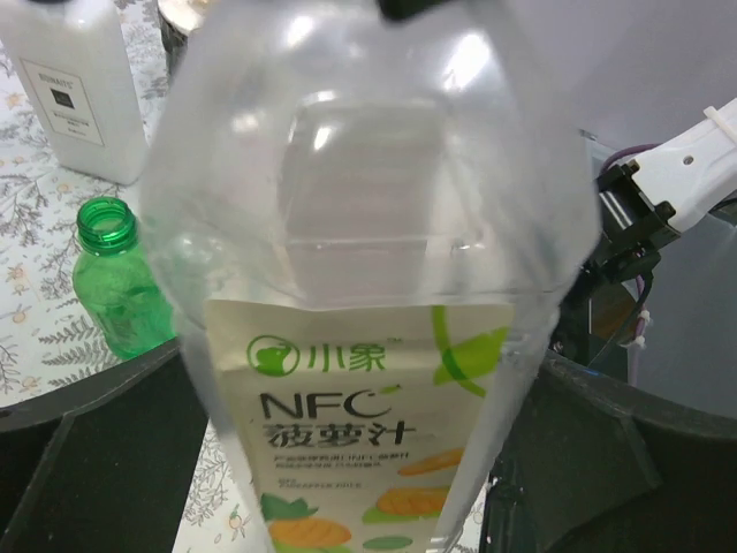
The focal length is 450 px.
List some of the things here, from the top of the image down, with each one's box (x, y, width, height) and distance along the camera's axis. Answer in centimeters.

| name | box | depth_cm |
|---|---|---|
| white bottle | [0, 0, 147, 184] | 32.3 |
| green glass bottle | [73, 197, 101, 162] | 25.6 |

